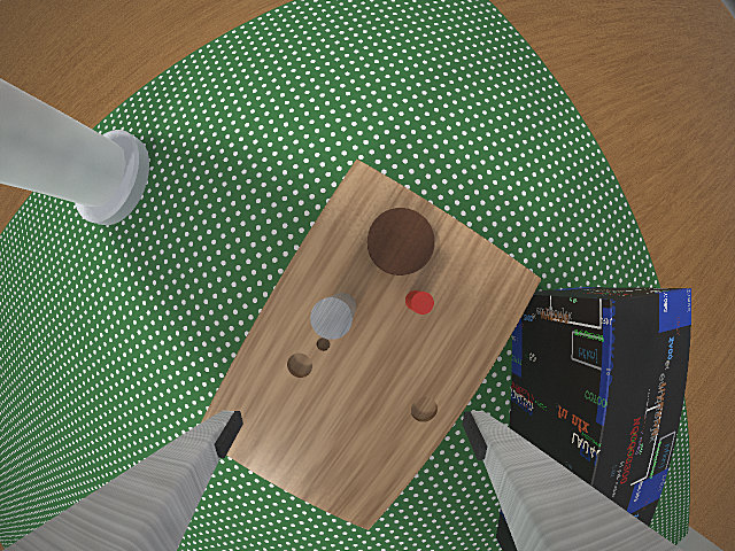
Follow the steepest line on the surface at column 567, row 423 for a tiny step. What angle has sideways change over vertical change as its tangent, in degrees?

0

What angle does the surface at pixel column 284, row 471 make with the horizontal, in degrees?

0

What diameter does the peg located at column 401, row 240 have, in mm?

38

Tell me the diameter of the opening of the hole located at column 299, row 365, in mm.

16

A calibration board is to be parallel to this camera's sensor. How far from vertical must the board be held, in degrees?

89

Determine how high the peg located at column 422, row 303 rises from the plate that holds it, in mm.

26

